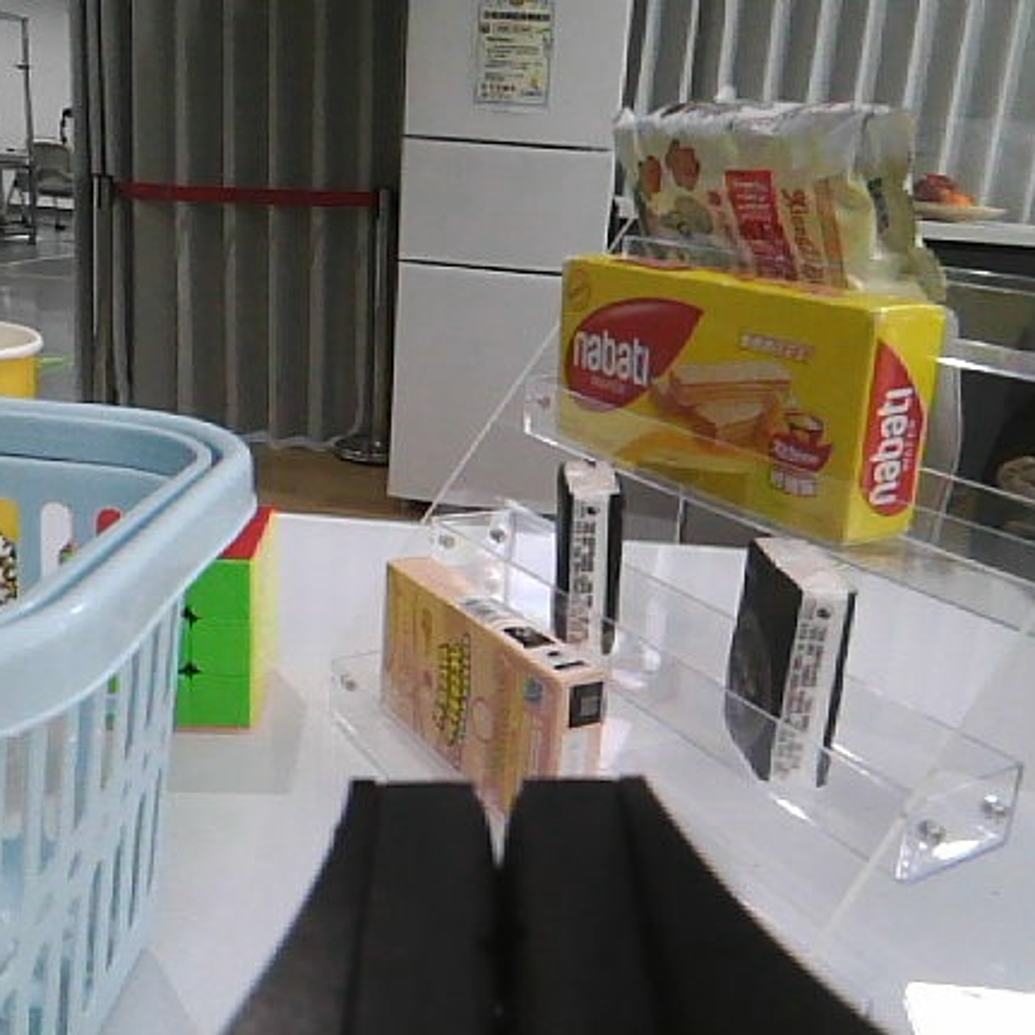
- How much does the small black tissue pack seen at (791, 661) measure along its longest side, in centimeters?
- It measures roughly 8.6 cm.
- How far is the small black tissue pack seen at (791, 661) from where the picture was taken, in centimeters?
- I'd say 40.8 cm.
